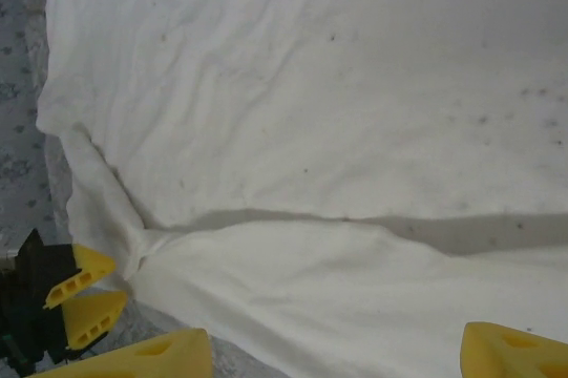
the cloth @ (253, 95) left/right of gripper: left
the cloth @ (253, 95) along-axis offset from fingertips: 7.8 inches
